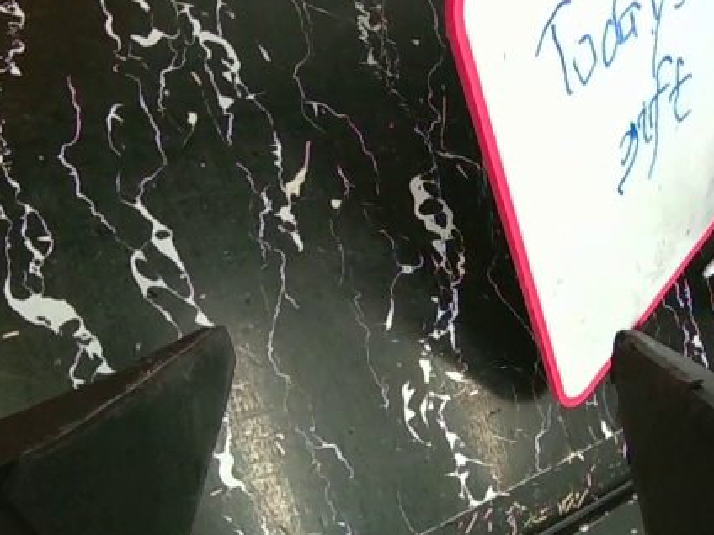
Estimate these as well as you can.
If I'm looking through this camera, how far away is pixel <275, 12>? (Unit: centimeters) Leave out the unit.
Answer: 38.8
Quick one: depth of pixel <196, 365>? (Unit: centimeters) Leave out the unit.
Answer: 13.1
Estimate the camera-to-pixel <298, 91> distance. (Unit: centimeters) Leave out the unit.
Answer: 38.5
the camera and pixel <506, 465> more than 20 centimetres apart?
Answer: Yep
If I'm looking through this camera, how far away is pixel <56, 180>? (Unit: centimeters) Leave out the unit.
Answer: 33.1
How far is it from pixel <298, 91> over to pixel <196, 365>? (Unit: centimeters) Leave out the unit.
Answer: 28.2
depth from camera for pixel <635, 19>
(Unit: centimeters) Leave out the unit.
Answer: 31.8
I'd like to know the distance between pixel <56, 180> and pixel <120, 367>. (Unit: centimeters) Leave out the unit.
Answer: 9.5
